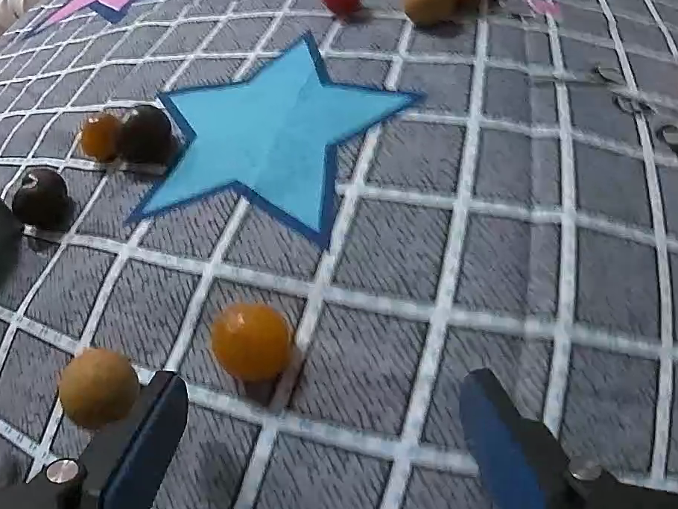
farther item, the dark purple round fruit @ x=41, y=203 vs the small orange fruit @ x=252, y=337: The dark purple round fruit
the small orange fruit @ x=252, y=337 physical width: 0.023 meters
